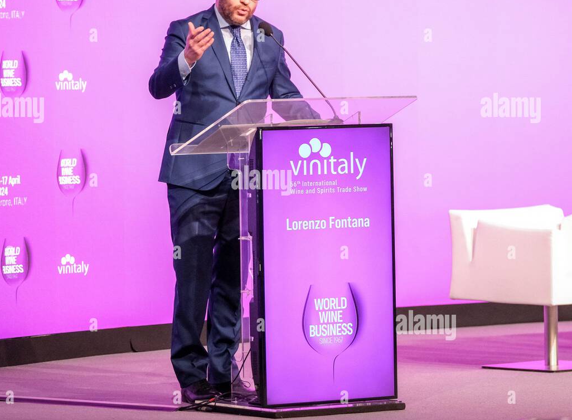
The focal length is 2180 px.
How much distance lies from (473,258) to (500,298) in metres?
0.36

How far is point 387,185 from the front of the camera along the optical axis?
8.40 m

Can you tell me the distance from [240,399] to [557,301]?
273cm

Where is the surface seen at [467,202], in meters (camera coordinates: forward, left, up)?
(15.03, -1.25, 0.05)

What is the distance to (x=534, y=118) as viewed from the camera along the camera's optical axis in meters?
15.2

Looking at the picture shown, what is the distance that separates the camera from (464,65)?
14891mm

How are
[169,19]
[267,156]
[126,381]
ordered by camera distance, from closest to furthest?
[267,156] < [126,381] < [169,19]

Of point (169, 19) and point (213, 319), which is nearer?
point (213, 319)

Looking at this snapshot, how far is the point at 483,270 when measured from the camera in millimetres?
11365

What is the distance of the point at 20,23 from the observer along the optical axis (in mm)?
11954

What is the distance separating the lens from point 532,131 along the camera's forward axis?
1526 centimetres

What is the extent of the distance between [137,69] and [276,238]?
15.9ft

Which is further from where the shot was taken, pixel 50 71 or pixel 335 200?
pixel 50 71

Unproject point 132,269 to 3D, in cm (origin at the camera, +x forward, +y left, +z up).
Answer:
(1300, 92, -35)

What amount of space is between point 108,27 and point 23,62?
0.83m

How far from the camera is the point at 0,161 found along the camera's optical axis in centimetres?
1182

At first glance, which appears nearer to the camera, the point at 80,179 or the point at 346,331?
the point at 346,331

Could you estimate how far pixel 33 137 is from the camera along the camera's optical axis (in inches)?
476

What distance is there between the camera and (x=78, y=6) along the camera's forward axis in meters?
12.4

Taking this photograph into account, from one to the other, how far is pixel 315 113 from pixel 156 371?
3.31 metres

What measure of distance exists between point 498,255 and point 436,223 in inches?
146

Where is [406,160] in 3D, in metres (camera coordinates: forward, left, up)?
(14.61, -0.81, 0.33)

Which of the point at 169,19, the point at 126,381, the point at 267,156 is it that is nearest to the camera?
the point at 267,156
